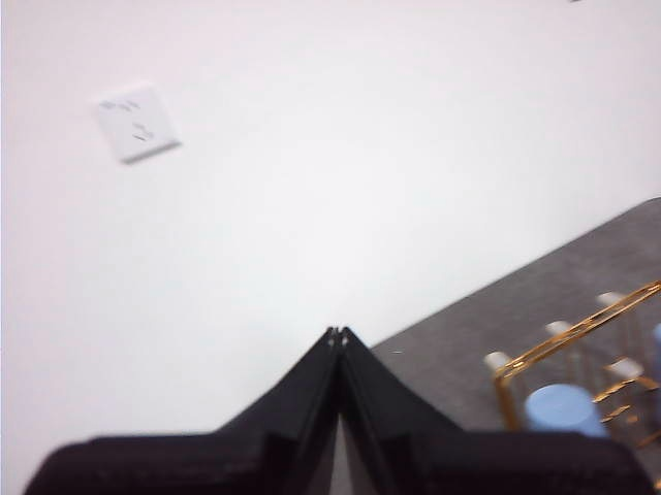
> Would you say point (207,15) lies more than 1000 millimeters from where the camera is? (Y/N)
N
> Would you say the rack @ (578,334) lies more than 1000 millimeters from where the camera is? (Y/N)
N
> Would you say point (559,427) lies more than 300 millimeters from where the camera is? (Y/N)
Y
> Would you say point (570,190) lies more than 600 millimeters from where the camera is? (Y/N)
Y
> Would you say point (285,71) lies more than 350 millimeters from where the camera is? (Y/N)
Y
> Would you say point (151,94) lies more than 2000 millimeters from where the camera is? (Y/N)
N
